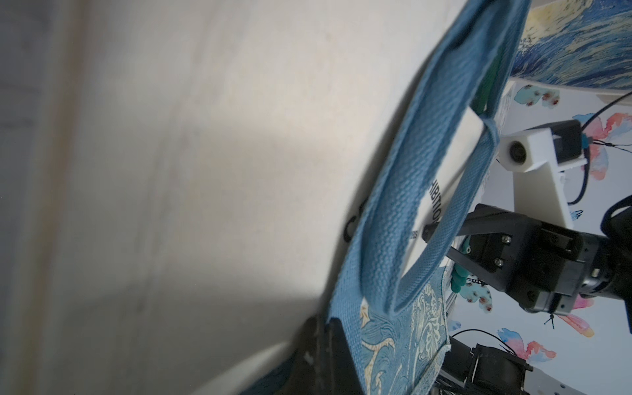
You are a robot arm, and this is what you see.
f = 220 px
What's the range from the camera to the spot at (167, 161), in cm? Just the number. 4
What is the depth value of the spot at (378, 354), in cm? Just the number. 16
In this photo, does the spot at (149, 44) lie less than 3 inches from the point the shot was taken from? yes
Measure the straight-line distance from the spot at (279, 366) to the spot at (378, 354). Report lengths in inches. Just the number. 4
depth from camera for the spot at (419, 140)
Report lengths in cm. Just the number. 8
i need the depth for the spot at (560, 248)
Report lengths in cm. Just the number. 17
